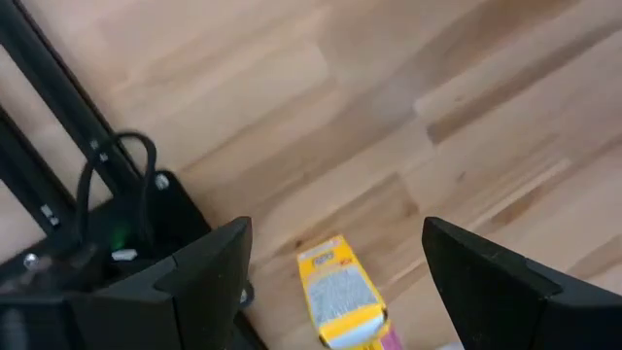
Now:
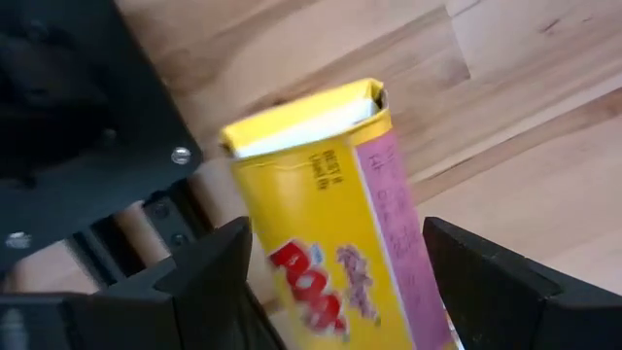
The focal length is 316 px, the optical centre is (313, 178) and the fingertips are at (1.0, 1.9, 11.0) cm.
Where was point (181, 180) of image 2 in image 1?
[239, 311]
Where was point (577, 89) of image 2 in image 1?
[482, 211]
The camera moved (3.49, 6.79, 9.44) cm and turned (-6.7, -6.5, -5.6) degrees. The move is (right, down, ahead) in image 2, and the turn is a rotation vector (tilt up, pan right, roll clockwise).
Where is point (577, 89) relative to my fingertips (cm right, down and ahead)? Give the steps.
In image 1: (482, 211)
Lens distortion: small
Corrected for the turn = (482, 211) rotated by (6.7, 6.5, 5.6) degrees = (527, 194)
Shift in y = 194 - 89 = 105 px
Pixels from centre = 194 - 178 = 16 px
Depth = (focal length · move down - pixels from centre · move ahead) / shift = (316 · 6.79 - 16 · 9.44) / 105 = (2145.64 - 151.04) / 105 = 1994.6 / 105 = 19.0 cm
Right of the camera ≈ 16.2 cm
Down from the camera ≈ -5.4 cm
Offset = (right, down, depth) - fingertips = (16.2, -5.4, 19.0) - (1.0, 1.9, 11.0) = (15.2, -7.3, 8.0) cm
Would closing now pinch that exact spot? no
